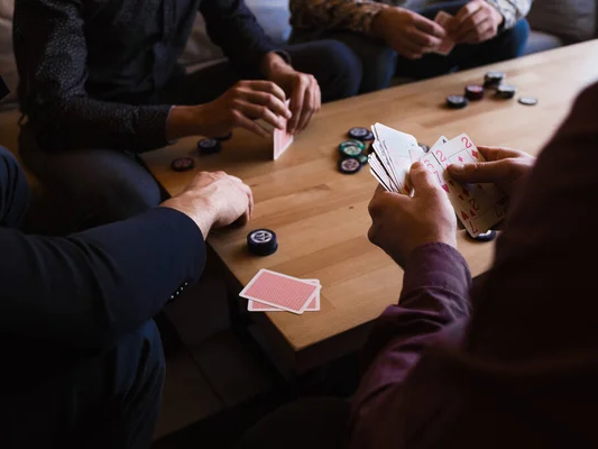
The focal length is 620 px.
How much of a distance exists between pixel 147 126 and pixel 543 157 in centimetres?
124

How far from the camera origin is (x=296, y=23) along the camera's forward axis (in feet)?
8.06

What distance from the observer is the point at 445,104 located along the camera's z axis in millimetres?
1810

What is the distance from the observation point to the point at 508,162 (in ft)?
3.50

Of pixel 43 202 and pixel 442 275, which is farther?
pixel 43 202

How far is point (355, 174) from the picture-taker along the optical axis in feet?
4.83

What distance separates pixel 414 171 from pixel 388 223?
11 cm

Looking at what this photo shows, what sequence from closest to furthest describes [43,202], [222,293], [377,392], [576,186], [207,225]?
1. [576,186]
2. [377,392]
3. [207,225]
4. [43,202]
5. [222,293]

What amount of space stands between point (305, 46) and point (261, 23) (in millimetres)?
643

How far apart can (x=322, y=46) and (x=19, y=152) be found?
3.28 ft

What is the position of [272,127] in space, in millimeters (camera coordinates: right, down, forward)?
(-69, -247, 1569)

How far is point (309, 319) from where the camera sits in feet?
3.38

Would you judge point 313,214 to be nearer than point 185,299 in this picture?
Yes

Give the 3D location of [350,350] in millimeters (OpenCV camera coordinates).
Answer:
(87, 213, 1041)

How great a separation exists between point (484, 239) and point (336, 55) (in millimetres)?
1029

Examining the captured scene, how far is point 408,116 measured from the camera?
175 centimetres

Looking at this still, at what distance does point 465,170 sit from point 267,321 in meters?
0.43

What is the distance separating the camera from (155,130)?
1.54m

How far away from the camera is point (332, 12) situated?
2.28 metres

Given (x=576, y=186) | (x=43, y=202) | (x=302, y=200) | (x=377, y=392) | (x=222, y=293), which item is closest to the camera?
(x=576, y=186)

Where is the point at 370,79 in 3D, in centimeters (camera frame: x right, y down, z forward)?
(26, -53, 227)

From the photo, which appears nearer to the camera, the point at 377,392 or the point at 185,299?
the point at 377,392

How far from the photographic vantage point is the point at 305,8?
2352mm
